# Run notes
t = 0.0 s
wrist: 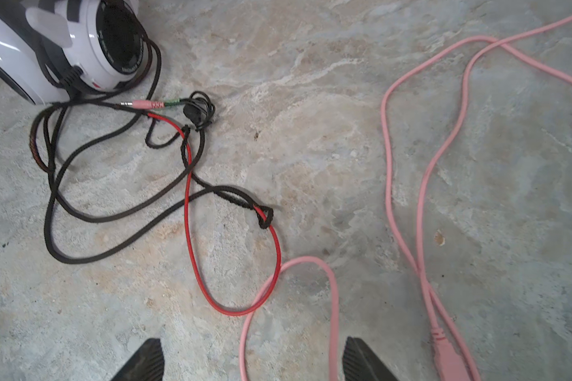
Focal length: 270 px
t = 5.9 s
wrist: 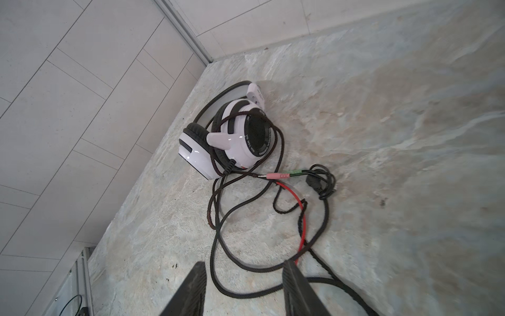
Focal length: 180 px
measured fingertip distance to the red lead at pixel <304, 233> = 143 mm.
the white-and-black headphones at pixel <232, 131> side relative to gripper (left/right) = Left.
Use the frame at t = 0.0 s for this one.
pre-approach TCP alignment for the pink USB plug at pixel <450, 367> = Right: 135 mm and down: 88 mm.
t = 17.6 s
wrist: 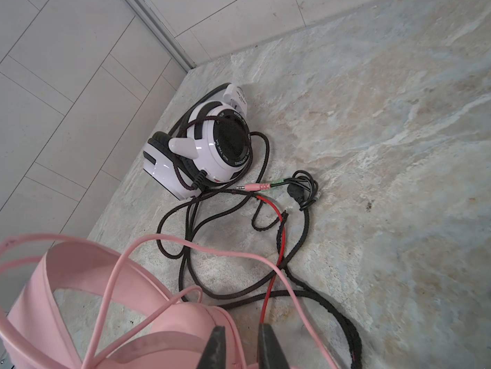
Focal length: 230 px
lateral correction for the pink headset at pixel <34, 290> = Left: 136 mm.
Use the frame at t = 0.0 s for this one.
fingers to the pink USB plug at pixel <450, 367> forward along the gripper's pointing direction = 52 mm.
